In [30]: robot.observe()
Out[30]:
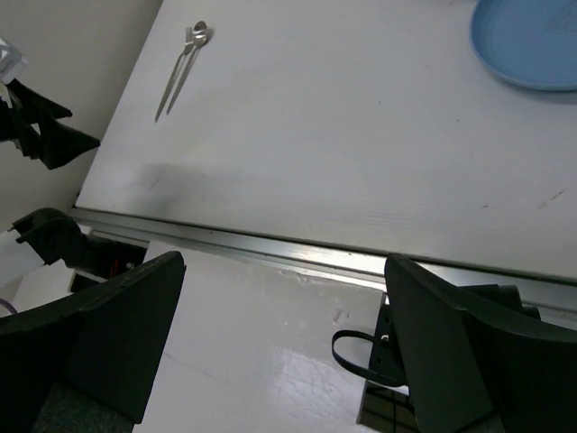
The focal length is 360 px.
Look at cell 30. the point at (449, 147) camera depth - 39.3 cm
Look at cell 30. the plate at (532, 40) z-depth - 38.5 cm
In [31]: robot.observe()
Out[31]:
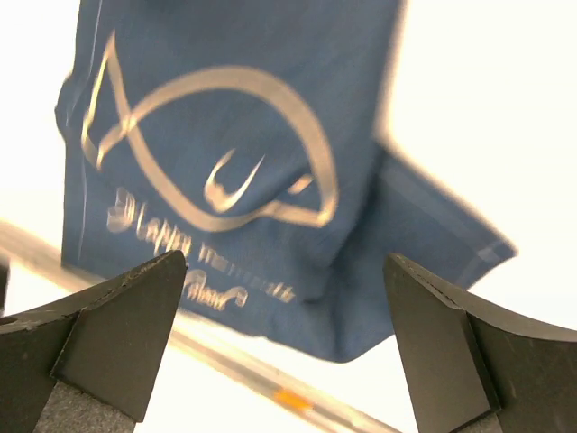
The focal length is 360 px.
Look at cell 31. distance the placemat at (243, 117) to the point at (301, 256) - 12.2 cm
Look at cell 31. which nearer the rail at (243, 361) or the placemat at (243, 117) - the placemat
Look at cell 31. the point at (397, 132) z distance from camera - 25.4 cm
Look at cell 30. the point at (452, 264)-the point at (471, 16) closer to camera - the point at (452, 264)
